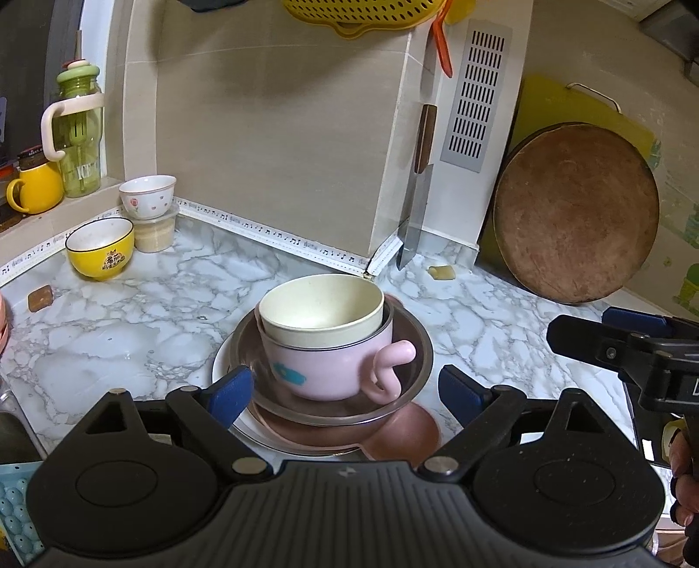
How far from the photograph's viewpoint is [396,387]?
253 mm

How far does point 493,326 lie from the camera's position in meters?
0.519

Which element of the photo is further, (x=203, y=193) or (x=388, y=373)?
(x=203, y=193)

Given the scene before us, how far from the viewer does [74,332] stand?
351 millimetres

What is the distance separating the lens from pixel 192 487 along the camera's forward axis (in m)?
0.049

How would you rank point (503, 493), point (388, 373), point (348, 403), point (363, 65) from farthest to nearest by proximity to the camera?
point (363, 65), point (348, 403), point (388, 373), point (503, 493)

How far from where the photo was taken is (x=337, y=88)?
37.1 cm

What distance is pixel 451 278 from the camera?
62.1 cm

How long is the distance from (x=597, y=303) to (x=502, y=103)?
0.552m

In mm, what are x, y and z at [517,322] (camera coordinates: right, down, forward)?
(315, 59, 539)

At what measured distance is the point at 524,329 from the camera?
52.3cm

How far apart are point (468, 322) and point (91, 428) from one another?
0.528m

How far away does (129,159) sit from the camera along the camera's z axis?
0.514 m

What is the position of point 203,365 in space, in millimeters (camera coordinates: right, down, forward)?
(-172, 91, 363)

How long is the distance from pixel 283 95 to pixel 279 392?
15.44 inches

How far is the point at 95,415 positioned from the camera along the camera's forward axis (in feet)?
0.226

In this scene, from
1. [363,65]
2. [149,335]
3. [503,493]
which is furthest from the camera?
[149,335]

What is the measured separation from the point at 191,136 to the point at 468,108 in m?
0.520

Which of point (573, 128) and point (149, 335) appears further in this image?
point (573, 128)

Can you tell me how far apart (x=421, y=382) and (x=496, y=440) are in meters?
0.212

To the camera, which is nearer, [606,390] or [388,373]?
[388,373]

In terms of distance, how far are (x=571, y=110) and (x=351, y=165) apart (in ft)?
1.721

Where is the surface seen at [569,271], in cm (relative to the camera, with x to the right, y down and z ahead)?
(47.3, -3.8, 57.6)
